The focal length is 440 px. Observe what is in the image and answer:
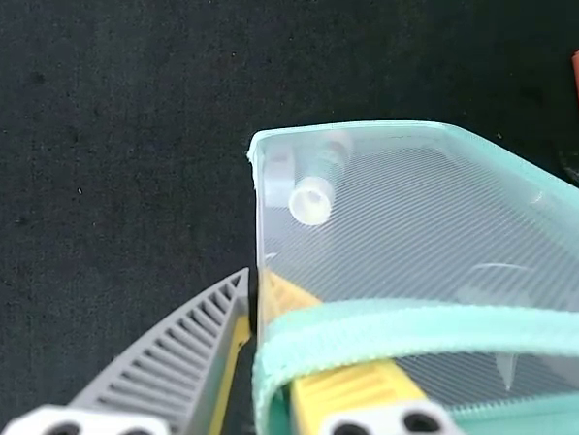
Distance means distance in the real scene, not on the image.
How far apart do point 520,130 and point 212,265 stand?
0.689 feet

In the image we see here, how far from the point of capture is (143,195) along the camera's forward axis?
273 millimetres

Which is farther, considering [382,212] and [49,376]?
[49,376]

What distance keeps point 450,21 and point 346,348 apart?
252 mm

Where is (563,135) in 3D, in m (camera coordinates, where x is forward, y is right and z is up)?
(0.282, 0.172, 0.051)

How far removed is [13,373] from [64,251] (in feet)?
0.272

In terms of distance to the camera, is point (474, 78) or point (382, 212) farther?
point (474, 78)

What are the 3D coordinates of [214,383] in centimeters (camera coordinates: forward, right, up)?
(9.6, -1.6, -3.6)

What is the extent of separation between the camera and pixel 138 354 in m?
0.095

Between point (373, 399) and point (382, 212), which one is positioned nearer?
point (373, 399)

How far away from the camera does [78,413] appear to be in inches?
2.92

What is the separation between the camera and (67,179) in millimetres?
271

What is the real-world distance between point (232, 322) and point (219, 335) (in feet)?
0.038

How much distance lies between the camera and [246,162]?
27.4cm

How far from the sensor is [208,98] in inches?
10.70

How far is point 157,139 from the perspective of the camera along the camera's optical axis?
0.892 feet

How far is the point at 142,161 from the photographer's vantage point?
0.893 feet
